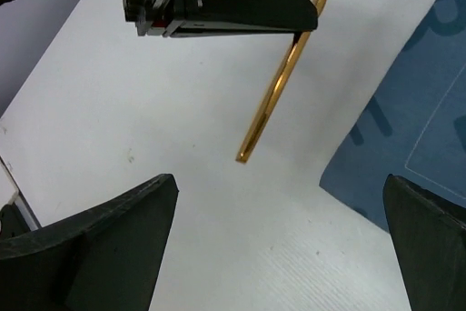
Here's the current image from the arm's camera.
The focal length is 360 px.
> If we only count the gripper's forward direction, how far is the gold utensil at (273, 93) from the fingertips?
79 mm
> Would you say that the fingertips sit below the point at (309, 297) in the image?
no
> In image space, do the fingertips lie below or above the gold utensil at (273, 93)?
below
